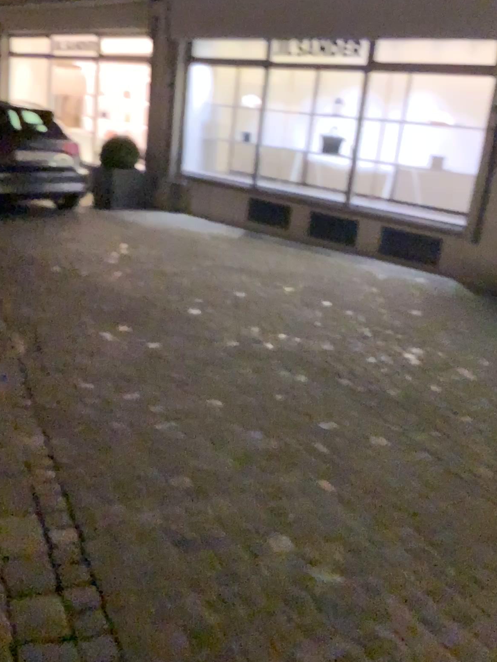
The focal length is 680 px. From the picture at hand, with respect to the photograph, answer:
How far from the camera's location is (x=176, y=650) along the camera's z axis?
1.88m

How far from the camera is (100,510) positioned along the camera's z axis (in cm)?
248

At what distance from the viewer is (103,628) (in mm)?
1941

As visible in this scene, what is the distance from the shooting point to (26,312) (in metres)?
4.73

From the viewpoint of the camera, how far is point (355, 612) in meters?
2.05

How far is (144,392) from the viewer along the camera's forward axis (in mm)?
3588

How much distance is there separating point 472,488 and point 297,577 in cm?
101

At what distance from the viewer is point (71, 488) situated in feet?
8.57

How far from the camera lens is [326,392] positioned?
3.77m

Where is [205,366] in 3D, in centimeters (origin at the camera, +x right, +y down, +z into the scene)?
(-25, 21, 402)

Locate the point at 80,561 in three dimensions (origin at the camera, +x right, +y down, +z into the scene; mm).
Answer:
(-529, 726, 2201)

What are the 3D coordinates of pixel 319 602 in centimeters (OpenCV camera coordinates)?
(22, 82, 209)

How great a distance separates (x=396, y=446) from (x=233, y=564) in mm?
1209

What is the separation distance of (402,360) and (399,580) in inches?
91.4

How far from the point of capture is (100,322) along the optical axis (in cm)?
466

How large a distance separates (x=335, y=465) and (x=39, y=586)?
1.34 meters

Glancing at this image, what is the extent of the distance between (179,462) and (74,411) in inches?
27.7
